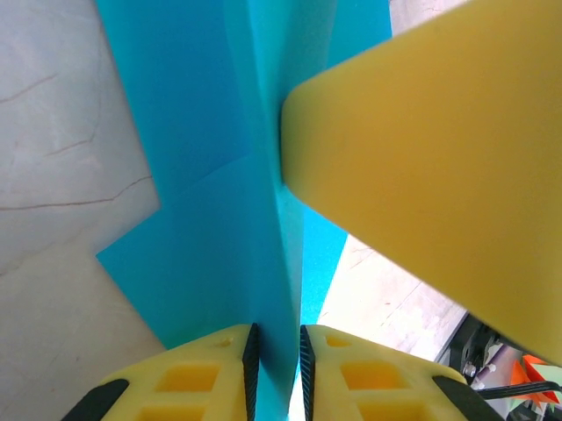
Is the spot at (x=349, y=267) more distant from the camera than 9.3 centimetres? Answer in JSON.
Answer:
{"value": true}
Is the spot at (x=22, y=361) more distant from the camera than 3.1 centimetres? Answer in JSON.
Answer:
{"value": true}
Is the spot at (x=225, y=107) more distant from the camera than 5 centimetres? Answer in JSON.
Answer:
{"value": true}
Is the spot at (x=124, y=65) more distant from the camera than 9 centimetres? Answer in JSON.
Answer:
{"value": false}
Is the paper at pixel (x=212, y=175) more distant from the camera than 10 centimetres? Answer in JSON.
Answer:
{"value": false}
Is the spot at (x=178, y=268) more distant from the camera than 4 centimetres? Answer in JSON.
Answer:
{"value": true}
